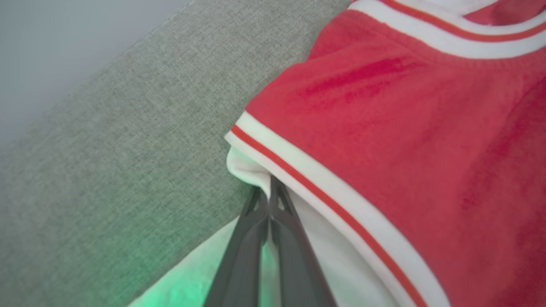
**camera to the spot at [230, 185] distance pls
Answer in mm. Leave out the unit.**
103

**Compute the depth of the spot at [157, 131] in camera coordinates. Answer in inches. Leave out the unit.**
4.2

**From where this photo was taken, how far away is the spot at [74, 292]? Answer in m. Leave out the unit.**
0.091

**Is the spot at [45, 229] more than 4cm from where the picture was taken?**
yes

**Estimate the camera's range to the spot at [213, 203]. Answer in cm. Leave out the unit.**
10.1

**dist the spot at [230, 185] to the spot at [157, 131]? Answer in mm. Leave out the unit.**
46

